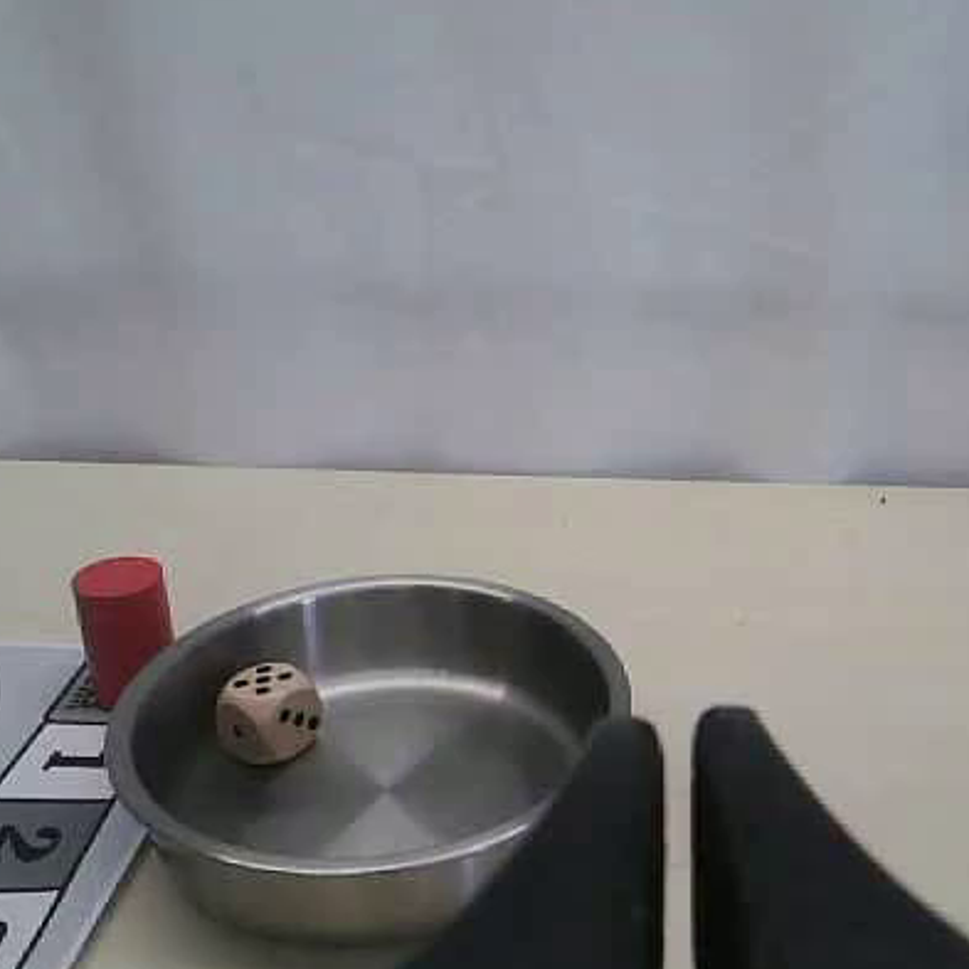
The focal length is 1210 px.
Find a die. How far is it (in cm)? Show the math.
Position in the image: (265, 708)
Edge pixels: (215, 715), (321, 715)
Size in the image = 321 - 215 = 106 px
Actual size ~ 3.9 cm
Distance from the camera = focal length * actual size / size in the image = 1210 * 3.9 / 106 = 44.5 cm
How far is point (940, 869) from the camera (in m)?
0.425
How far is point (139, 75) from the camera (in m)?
0.607
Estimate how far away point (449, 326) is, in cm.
67.0
